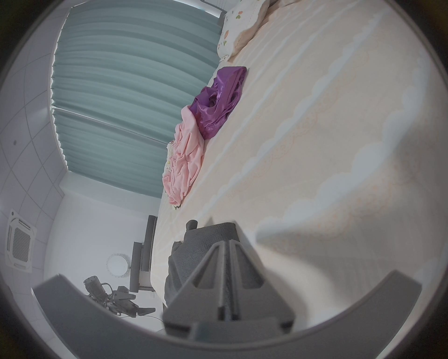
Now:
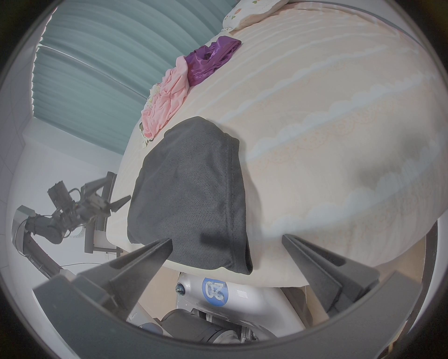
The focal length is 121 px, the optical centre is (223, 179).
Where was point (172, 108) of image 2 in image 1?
[191, 173]
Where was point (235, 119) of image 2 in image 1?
[285, 241]
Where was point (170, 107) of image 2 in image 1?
[188, 172]
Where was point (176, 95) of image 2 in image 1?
[192, 156]
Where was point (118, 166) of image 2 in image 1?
[157, 209]
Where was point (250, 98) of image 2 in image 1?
[306, 194]
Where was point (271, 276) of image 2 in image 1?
out of view
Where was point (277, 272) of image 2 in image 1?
out of view
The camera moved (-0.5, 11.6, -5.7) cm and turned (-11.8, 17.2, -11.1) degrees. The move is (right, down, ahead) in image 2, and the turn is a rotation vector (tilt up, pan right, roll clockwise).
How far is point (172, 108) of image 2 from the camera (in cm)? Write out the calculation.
Match in image 1: (191, 173)
Lens distortion: too large to triangulate
Depth by eye ≈ 31.7 cm
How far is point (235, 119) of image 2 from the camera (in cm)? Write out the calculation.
Match in image 1: (285, 241)
Lens distortion: too large to triangulate
Depth by eye ≈ 15.4 cm
